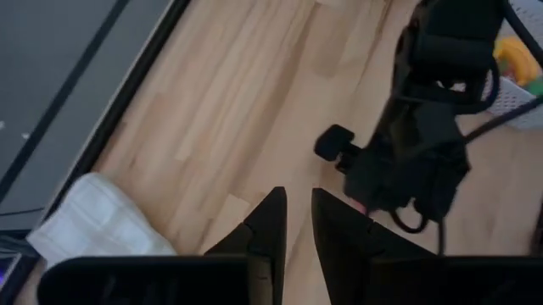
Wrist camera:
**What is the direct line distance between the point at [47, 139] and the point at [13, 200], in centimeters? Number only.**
34.3

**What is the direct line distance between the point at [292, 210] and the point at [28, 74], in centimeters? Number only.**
189.7

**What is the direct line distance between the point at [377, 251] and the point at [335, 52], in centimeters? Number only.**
52.4

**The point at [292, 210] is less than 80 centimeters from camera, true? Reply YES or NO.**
YES.

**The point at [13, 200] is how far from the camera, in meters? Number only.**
1.389

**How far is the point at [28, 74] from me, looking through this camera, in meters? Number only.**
1.562

